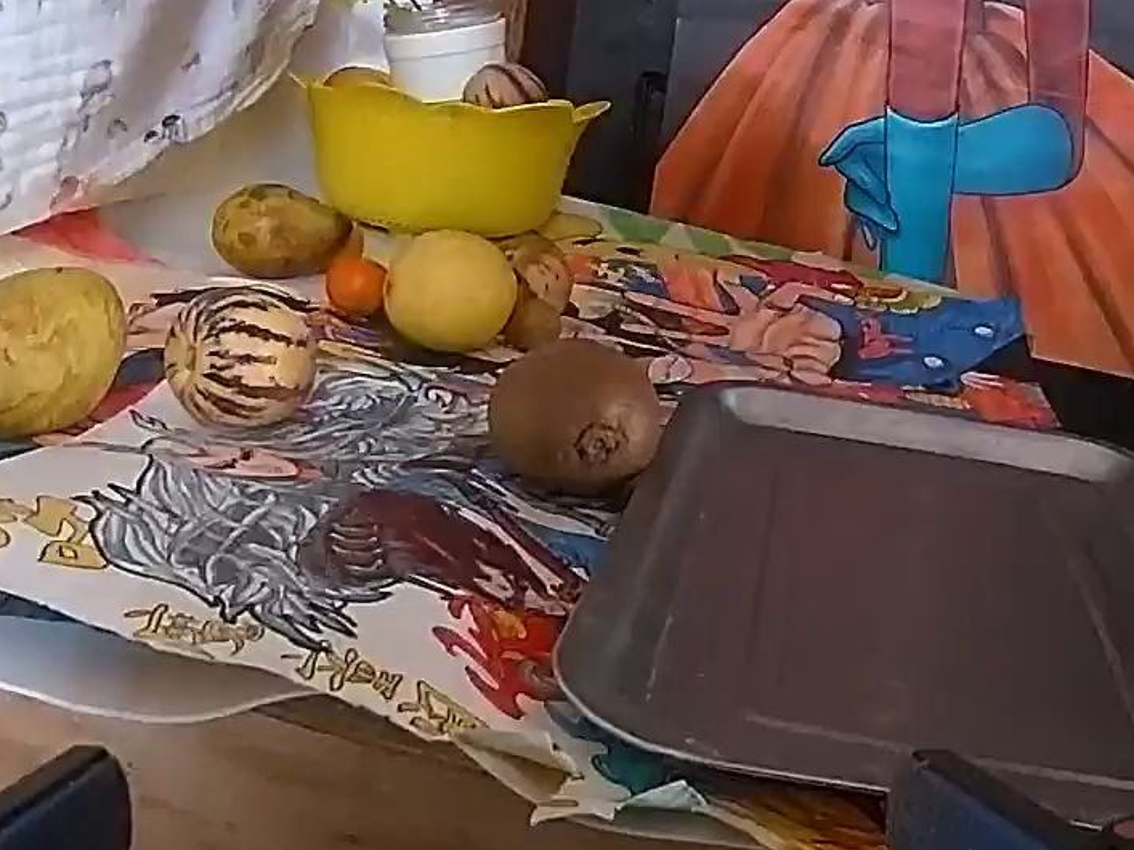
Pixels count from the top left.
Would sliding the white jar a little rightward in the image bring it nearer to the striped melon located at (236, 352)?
no
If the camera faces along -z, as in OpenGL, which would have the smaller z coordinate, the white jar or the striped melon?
the white jar
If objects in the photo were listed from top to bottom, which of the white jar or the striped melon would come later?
the striped melon
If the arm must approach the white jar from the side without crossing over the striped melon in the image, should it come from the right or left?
right
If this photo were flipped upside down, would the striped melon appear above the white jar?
yes
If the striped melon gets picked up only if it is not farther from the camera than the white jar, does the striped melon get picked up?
yes
